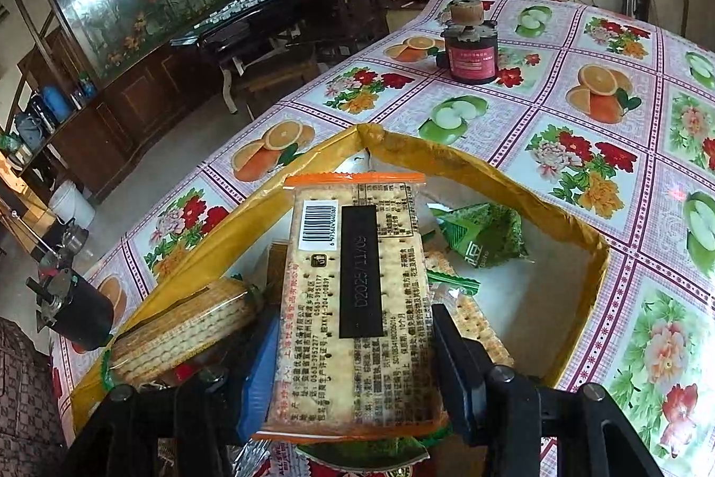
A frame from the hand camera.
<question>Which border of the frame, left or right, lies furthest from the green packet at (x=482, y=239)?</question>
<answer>left</answer>
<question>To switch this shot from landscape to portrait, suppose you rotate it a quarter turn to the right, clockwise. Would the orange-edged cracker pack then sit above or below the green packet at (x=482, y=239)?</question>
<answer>above</answer>
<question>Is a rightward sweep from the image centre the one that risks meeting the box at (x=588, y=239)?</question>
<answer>yes</answer>
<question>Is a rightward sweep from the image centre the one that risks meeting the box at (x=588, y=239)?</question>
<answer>yes</answer>
